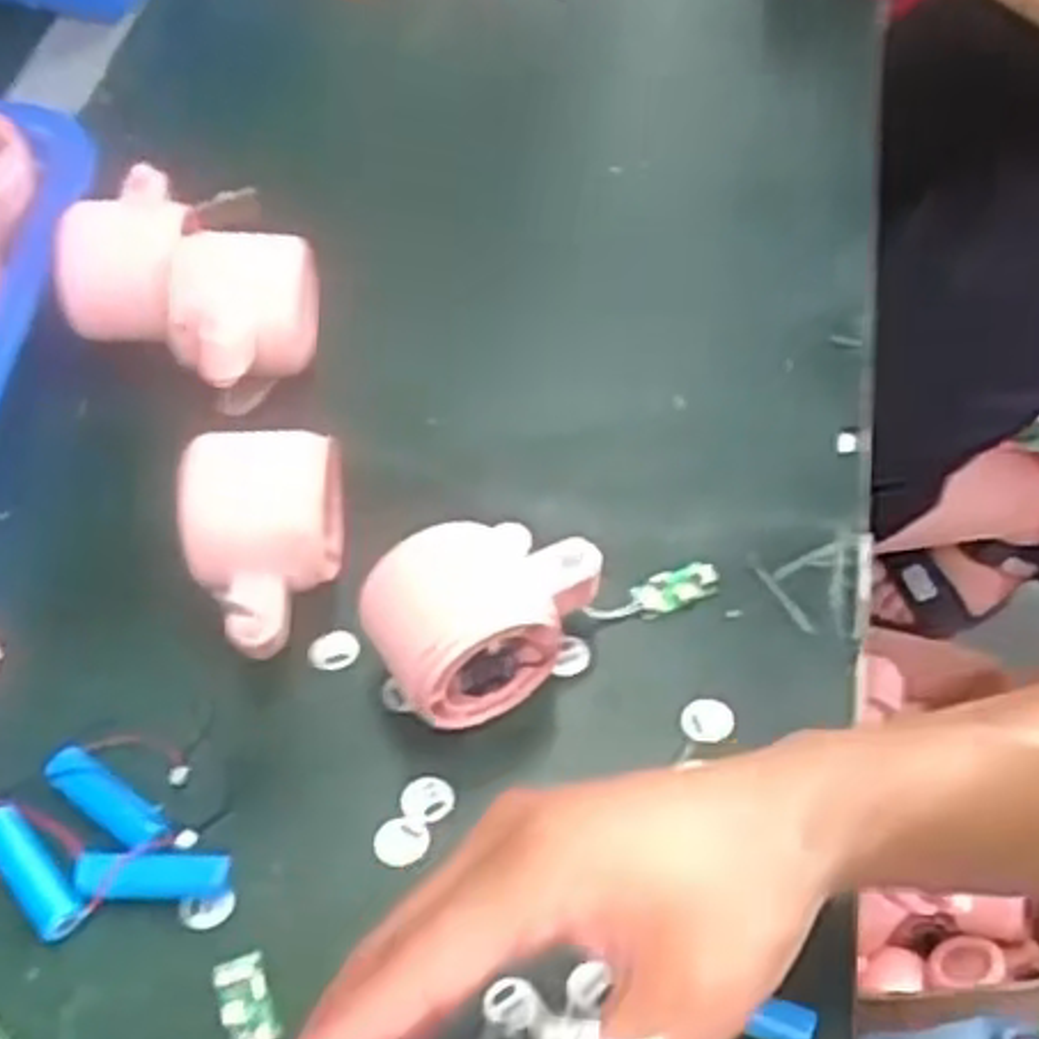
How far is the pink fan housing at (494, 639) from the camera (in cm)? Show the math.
Opposite edges: (359, 591), (597, 591)
Real size ≈ 8.5 cm
Size in pixels = 597 - 359 = 238 px
Focal length ≈ 1310 px
Distance from the camera = focal length * real size / size in pixels = 1310 * 8.5 / 238 = 46.8 cm
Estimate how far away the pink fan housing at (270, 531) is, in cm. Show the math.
Opposite edges: (259, 429), (259, 659)
Real size ≈ 8.6 cm
Size in pixels = 659 - 429 = 230 px
Distance from the camera = focal length * real size / size in pixels = 1310 * 8.6 / 230 = 49.0 cm
